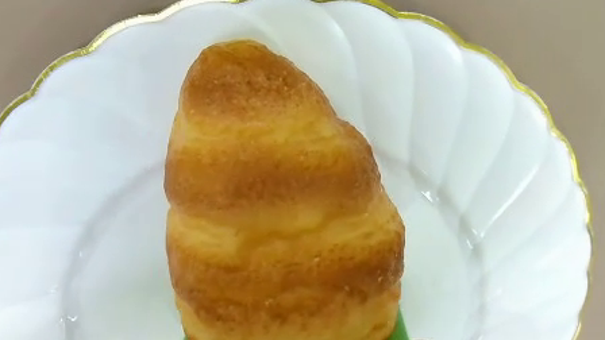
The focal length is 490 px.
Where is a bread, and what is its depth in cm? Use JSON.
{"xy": [284, 248], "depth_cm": 10.3}
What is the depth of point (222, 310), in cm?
10.6
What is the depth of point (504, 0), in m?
0.12
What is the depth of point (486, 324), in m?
0.16
